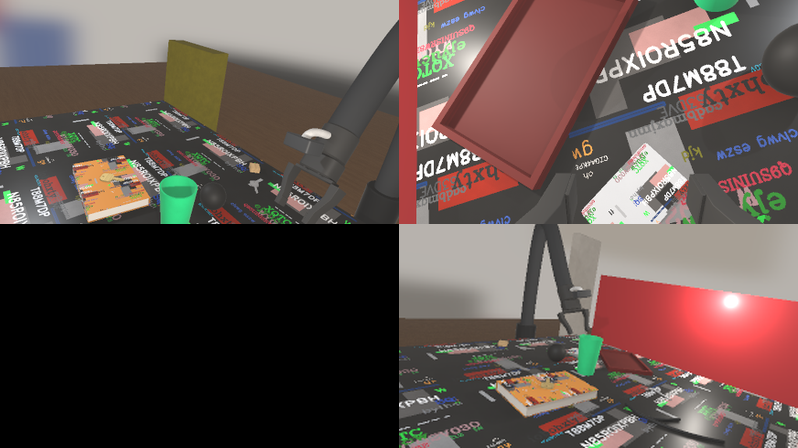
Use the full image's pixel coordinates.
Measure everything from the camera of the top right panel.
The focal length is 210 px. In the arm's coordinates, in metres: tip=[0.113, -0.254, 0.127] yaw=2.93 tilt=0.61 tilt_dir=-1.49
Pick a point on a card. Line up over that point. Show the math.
Card: at (635, 200)
Going straight down, the gripper lands at: (641, 182)
Gap right in the picture ≈ -0.005 m
Gap up in the picture ≈ -0.014 m
Picture right, in the arm's axes = (cos(yaw), sin(yaw)) = (cos(2.93), sin(2.93)) = (-0.978, 0.210)
Picture up, in the arm's axes = (-sin(yaw), cos(yaw)) = (-0.210, -0.978)
Move = gap right * picture right + gap up * picture up = -0.005 * (-0.978, 0.210) + (-0.014) * (-0.210, -0.978) = (0.008, 0.013) m
Target = tip + move = (0.113, -0.254) + (0.008, 0.013) = (0.121, -0.241) m
Length of the move = sqrt(0.008^2 + 0.013^2) = 0.015 m
Lined up before moving (within 0.02 m)? 0.015 < 0.02, so yes
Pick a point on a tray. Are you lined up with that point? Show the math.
Tray: at (536, 73)
Going straight down, the gripper lands at: (641, 182)
Gap right in the picture ≈ -0.113 m
Gap up in the picture ≈ 0.115 m
Picture right, in the arm's axes = (cos(yaw), sin(yaw)) = (cos(2.93), sin(2.93)) = (-0.978, 0.210)
Picture up, in the arm's axes = (-sin(yaw), cos(yaw)) = (-0.210, -0.978)
Move = gap right * picture right + gap up * picture up = -0.113 * (-0.978, 0.210) + 0.115 * (-0.210, -0.978) = (0.086, -0.136) m
Target = tip + move = (0.113, -0.254) + (0.086, -0.136) = (0.199, -0.390) m
Length of the move = sqrt(0.086^2 + (-0.136)^2) = 0.161 m
Lined up (within 0.02 m)? 0.161 >= 0.02, so no
